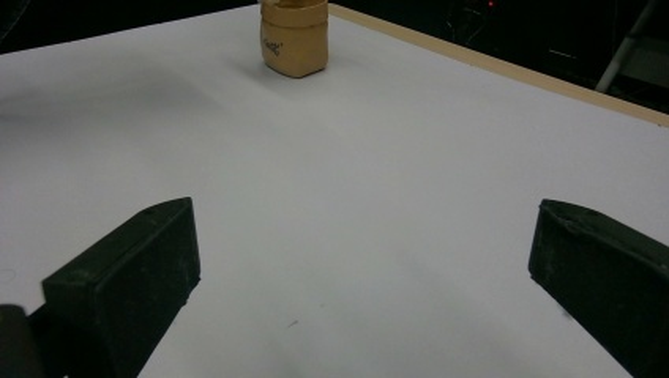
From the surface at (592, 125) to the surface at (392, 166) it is 8.5 in.
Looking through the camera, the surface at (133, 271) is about 2.5 in away.
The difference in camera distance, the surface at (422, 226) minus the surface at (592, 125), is -3.8 in.
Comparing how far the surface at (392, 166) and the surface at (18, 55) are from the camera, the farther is the surface at (18, 55).
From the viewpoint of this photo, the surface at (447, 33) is 64.0 in away.
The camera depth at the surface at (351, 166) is 11.2 in.
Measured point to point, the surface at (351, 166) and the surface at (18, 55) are 18.8 in apart.
